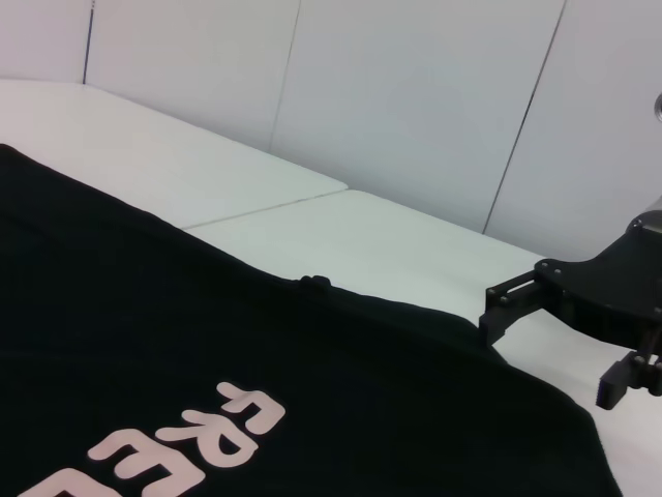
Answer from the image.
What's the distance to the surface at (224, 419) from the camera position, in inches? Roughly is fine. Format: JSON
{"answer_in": 14}
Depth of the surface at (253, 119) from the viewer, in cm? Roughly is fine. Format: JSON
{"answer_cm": 103}
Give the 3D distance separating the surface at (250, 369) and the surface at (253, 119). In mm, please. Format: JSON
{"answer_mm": 695}
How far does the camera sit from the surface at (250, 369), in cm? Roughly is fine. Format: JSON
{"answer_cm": 41}
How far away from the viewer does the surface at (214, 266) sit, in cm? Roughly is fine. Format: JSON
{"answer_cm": 53}
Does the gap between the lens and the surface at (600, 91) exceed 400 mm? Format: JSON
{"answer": true}
